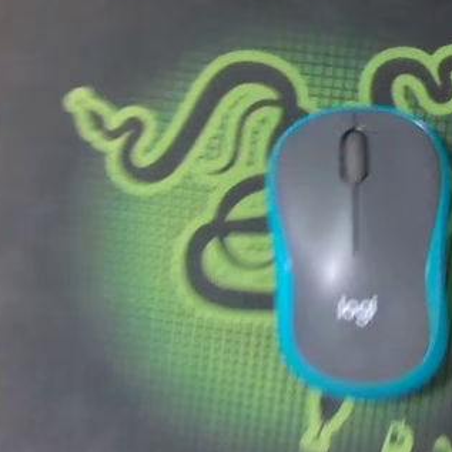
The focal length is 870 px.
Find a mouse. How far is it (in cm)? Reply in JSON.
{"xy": [358, 178], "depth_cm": 27.3}
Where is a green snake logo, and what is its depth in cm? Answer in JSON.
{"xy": [247, 94], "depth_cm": 30.6}
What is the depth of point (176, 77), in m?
0.309
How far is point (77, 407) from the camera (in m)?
0.317
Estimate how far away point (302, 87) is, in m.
0.304
